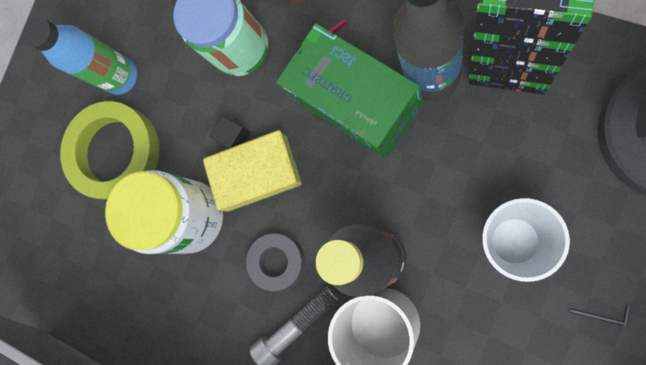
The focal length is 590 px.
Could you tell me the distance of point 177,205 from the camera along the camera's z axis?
55.5 centimetres

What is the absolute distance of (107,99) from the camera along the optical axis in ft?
2.332

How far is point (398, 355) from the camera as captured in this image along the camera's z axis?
1.952 feet

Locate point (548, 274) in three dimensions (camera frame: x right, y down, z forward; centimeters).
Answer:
(19.3, 7.9, 50.2)

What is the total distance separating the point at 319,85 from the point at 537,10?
22.7cm

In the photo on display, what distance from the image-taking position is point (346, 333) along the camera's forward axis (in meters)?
0.581

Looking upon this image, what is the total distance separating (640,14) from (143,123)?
133.9 centimetres

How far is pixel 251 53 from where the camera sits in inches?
24.90

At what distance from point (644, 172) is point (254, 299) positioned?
0.410 m

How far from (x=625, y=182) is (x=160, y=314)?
20.08 inches

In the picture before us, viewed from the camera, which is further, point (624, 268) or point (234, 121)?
point (234, 121)

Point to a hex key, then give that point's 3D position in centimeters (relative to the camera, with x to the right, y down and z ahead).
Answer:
(604, 318), at (27.1, 13.1, 56.4)

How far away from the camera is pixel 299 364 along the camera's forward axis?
62.5 cm

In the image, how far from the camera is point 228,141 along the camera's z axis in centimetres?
64.0

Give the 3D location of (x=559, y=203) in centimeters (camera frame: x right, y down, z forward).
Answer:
(23.8, 2.1, 58.8)

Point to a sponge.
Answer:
[252, 172]

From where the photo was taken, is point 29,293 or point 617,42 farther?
point 29,293

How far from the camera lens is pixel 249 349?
63.8 cm

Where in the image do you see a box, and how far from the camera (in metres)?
(351,90), 0.567 metres

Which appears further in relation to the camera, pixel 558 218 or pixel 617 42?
pixel 617 42

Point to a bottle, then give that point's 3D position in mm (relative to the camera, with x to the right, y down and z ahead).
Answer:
(361, 260), at (26, 54, 401)
